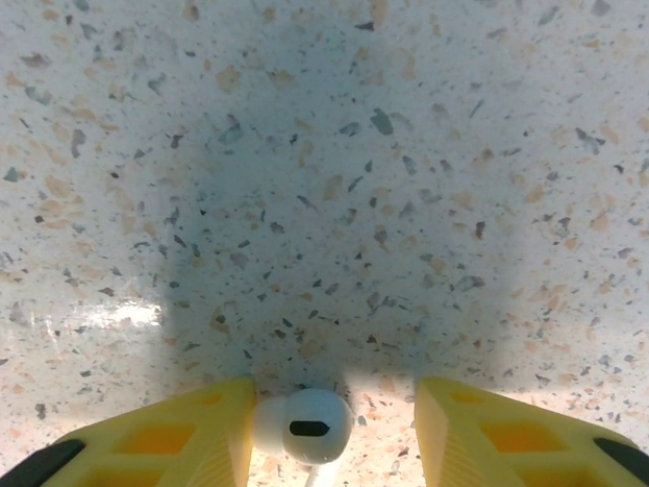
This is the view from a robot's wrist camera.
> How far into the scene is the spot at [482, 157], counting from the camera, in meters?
Approximately 0.077 m.
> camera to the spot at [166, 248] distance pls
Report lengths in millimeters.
Around 79 mm.
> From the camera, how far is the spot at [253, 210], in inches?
I'd say 3.1 in.
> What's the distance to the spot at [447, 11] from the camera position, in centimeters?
I'd say 6.8 cm.
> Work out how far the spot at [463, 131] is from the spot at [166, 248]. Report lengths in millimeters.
Straight line: 60 mm.
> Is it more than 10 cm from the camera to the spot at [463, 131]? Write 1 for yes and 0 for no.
0
